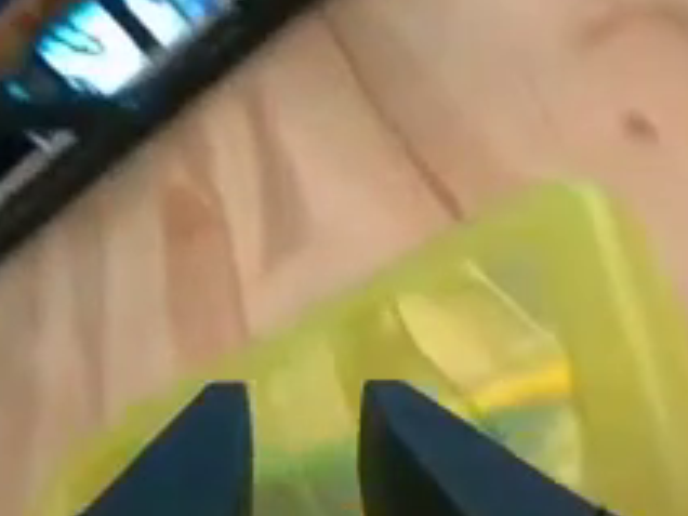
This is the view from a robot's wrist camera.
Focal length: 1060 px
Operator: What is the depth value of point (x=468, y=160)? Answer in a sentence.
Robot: Point (x=468, y=160) appears at a camera distance of 0.450 meters.
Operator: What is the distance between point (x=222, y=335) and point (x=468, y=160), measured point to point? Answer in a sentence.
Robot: From point (x=222, y=335) to point (x=468, y=160) it is 0.134 meters.
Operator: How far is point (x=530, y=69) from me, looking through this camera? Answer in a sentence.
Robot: The estimated depth of point (x=530, y=69) from the camera is 0.475 meters.
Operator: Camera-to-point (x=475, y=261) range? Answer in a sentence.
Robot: From the viewpoint of this photo, point (x=475, y=261) is 0.329 meters away.
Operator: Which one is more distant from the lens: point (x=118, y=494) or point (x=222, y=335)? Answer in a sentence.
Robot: Seen from the camera, of point (x=118, y=494) and point (x=222, y=335) the further one is point (x=222, y=335).
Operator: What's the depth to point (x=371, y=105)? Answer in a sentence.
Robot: Point (x=371, y=105) lies at roughly 0.550 meters from the camera.
